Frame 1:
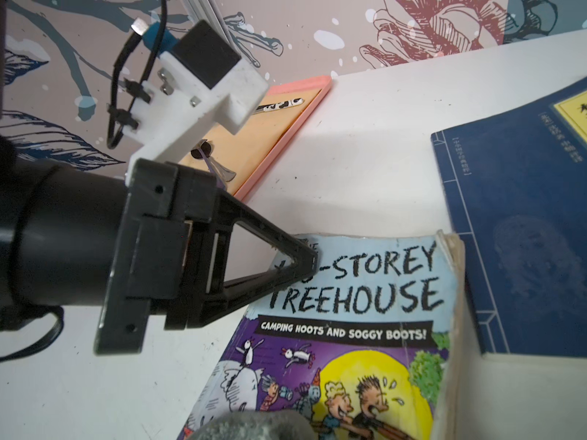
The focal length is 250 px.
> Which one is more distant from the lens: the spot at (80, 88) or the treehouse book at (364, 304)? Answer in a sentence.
Measured from the camera, the farther of the spot at (80, 88) and the treehouse book at (364, 304) is the spot at (80, 88).
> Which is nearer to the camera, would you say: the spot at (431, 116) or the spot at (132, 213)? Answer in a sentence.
Between the spot at (431, 116) and the spot at (132, 213), the one more in the foreground is the spot at (132, 213).
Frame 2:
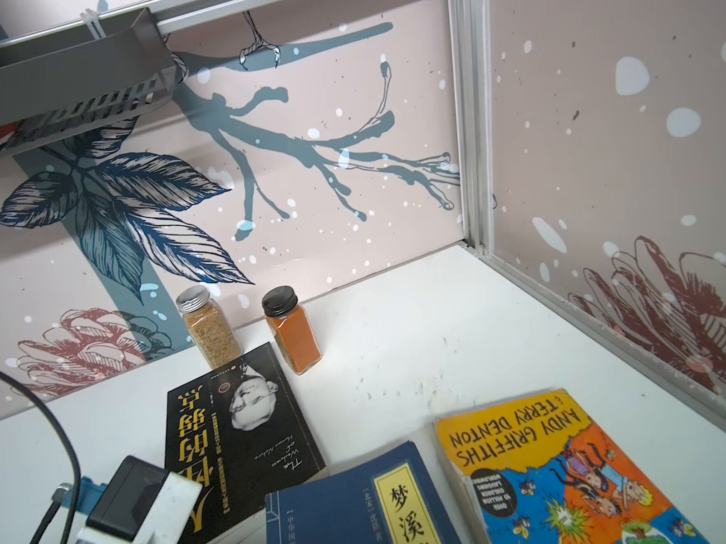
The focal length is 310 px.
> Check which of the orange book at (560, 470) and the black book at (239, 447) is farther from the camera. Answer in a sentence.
Of the orange book at (560, 470) and the black book at (239, 447), the more distant from the viewpoint is the black book.
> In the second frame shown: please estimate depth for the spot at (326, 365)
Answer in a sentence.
The picture puts the spot at (326, 365) at a depth of 0.432 m.
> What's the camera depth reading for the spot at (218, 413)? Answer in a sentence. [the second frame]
Measured from the camera, the spot at (218, 413) is 0.379 m away.
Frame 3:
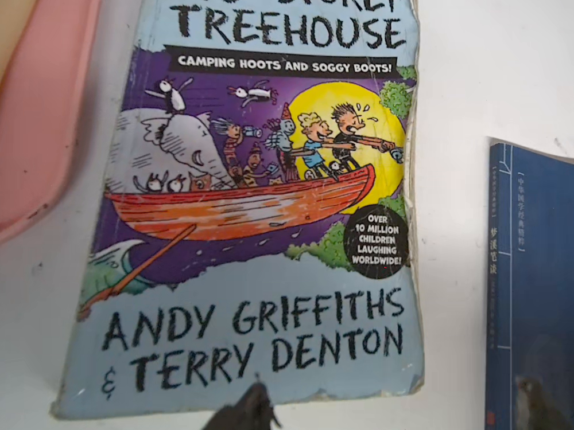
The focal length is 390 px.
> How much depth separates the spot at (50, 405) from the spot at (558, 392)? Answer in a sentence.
From the camera, the spot at (558, 392) is more distant than the spot at (50, 405) by 0.027 m.
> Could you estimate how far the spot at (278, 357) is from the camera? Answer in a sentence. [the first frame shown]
Along the camera's viewing axis, the spot at (278, 357) is 0.135 m out.
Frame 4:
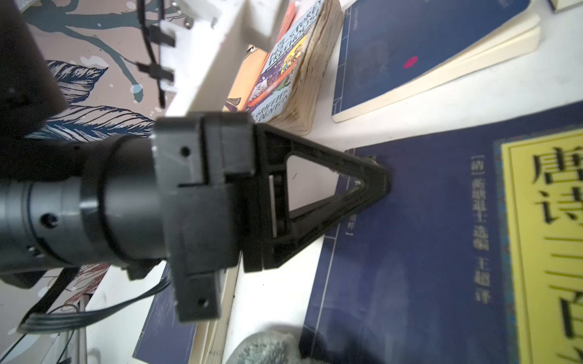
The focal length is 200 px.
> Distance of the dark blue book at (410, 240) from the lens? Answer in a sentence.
The dark blue book at (410, 240) sits 0.097 m from the camera.
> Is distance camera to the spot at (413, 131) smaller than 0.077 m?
Nope
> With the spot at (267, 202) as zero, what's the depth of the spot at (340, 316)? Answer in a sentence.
Relative to the camera, the spot at (340, 316) is deeper than the spot at (267, 202) by 0.021 m.
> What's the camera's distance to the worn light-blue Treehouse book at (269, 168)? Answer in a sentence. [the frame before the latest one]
In camera coordinates, the worn light-blue Treehouse book at (269, 168) has a depth of 0.189 m.
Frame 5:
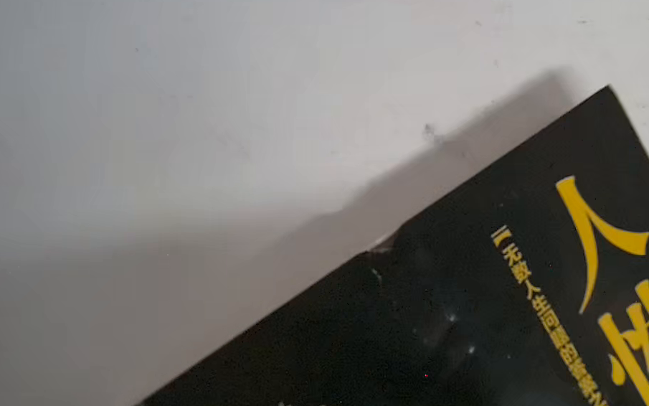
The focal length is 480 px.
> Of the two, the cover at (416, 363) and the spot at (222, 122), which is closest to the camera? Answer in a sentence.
Out of the cover at (416, 363) and the spot at (222, 122), closest to the camera is the cover at (416, 363).
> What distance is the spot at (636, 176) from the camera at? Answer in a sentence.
The spot at (636, 176) is at a depth of 0.120 m.
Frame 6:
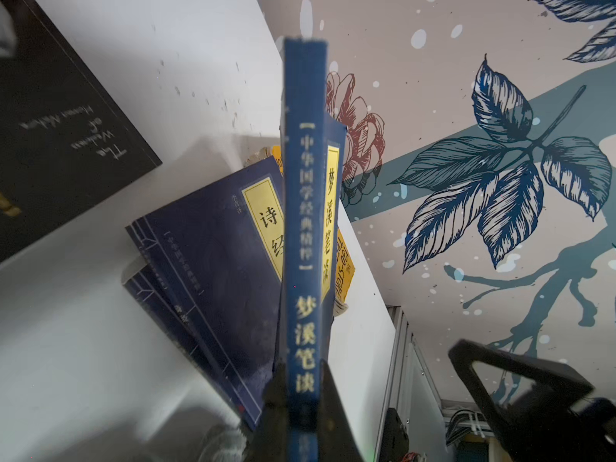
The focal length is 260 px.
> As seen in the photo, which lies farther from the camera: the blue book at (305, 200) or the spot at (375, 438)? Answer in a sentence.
When the blue book at (305, 200) and the spot at (375, 438) are compared by camera distance, the farther is the spot at (375, 438).
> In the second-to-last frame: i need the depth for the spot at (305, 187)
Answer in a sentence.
Judging by eye, the spot at (305, 187) is 0.129 m from the camera.
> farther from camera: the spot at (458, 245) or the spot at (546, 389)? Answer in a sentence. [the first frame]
Seen from the camera, of the spot at (458, 245) and the spot at (546, 389) the further one is the spot at (458, 245).
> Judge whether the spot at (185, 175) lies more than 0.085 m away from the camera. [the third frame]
Yep
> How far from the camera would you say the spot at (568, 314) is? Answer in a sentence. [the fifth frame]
From where the picture was taken, the spot at (568, 314) is about 0.111 m away.
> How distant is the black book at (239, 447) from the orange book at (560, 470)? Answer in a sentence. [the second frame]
Measured point to point, the orange book at (560, 470) and the black book at (239, 447) are 0.317 m apart.
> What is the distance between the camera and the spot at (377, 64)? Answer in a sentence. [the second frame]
The spot at (377, 64) sits 0.490 m from the camera.
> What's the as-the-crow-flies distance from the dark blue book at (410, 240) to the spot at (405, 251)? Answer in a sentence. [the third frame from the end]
From the dark blue book at (410, 240) to the spot at (405, 251) it is 0.006 m.
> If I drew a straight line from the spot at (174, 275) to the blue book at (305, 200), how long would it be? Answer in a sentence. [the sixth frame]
The blue book at (305, 200) lies at a distance from the spot at (174, 275) of about 0.142 m.
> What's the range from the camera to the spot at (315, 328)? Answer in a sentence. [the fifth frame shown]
Judging by eye, the spot at (315, 328) is 0.107 m from the camera.
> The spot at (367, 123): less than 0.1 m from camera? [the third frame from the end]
Nope
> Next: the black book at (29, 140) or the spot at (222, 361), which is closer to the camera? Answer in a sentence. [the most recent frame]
In the comparison between the black book at (29, 140) and the spot at (222, 361), the closer to the camera is the black book at (29, 140).
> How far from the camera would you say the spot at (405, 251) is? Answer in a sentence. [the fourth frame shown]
In camera coordinates, the spot at (405, 251) has a depth of 0.097 m.
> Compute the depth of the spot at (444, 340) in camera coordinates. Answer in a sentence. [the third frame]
The camera is separated from the spot at (444, 340) by 0.204 m.
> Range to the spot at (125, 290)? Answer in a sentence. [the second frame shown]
The depth of the spot at (125, 290) is 0.497 m.
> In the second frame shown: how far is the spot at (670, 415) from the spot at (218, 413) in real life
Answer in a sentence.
The distance separating the spot at (218, 413) and the spot at (670, 415) is roughly 0.490 m.
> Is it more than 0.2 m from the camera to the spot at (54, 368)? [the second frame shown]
Yep
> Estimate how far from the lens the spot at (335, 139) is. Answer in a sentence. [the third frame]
Looking through the camera, the spot at (335, 139) is about 0.194 m away.
